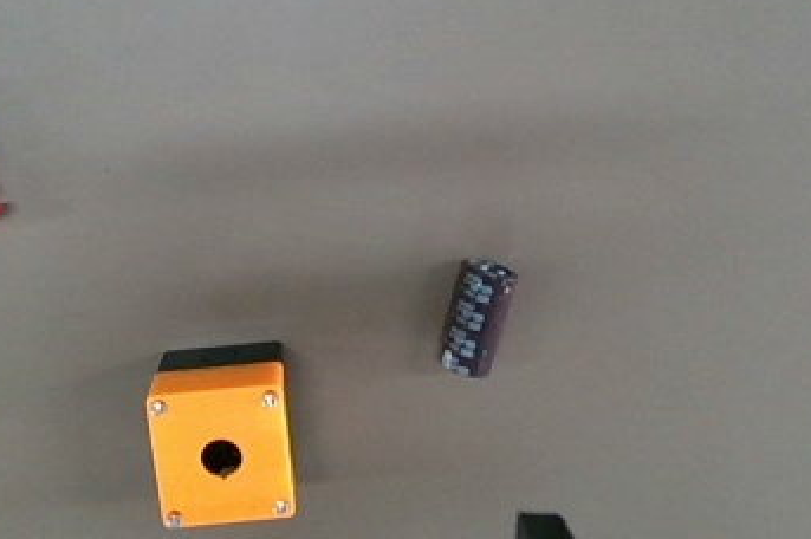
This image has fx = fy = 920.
Query: Give your best guess for how wide the orange box is.
Result: Around 7.1 cm across.
